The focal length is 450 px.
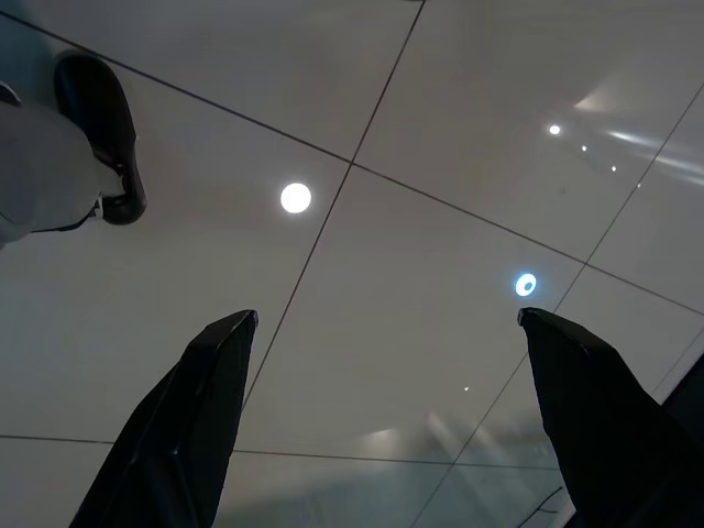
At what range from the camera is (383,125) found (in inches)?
23.66

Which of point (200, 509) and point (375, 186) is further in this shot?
point (375, 186)

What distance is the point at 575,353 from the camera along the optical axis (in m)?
0.085

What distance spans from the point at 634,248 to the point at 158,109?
2.810 feet

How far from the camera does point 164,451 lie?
0.064m

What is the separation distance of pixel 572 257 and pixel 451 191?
31.3 cm

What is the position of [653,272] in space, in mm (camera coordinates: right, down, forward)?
(609, 27, 897)

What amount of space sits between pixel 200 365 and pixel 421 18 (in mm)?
585

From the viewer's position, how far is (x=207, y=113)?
1.727 feet

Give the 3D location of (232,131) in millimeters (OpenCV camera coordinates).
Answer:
(-146, -155, 543)

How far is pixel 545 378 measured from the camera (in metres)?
0.097

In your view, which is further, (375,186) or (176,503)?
(375,186)

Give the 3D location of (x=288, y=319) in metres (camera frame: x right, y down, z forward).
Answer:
(-0.098, 0.094, 0.690)

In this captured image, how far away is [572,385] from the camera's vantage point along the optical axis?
85mm

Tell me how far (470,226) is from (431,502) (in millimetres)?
672

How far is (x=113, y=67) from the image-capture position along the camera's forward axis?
477 millimetres

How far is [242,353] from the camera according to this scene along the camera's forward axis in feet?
0.328

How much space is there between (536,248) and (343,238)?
37.0 cm

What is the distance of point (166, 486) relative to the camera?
65mm

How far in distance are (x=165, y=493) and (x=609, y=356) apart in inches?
3.11
